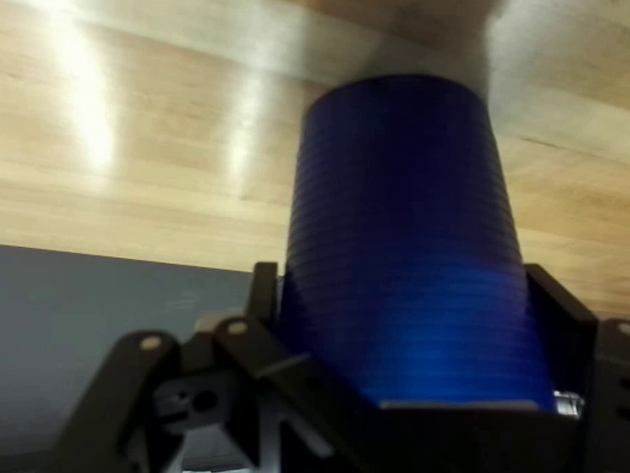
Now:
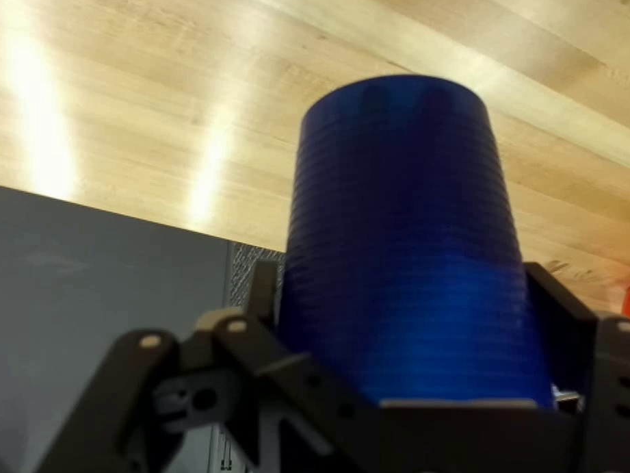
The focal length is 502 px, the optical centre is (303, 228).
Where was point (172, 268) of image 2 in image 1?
hidden
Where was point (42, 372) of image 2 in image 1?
[101, 345]
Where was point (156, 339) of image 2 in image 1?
on the gripper
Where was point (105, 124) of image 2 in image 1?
[129, 201]
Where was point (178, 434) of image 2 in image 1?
on the gripper
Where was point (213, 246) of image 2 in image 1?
hidden
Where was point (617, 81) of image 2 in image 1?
out of view
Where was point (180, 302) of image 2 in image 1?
hidden
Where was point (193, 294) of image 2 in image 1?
hidden
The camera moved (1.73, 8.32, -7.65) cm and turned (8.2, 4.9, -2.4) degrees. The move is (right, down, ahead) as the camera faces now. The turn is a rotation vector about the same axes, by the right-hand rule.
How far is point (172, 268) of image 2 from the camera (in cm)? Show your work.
In image 1: hidden, so can't triangulate
Estimated depth ≈ 158.3 cm
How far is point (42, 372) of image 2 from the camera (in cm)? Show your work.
In image 1: (101, 345)
Lens distortion: small
Without the rotation = (101, 345) rotated by (-8.2, -4.9, 2.4) degrees = (32, 420)
Shift in y = 420 - 372 = 48 px
Pixels from centre = 420 - 228 = 192 px
Depth = (focal length × move down - pixels from centre × move ahead) / shift = (502 × 8.32 - 192 × (-7.65)) / 48 = (4176.64 - (-1468.8)) / 48 = 5645.44 / 48 = 117.6 cm
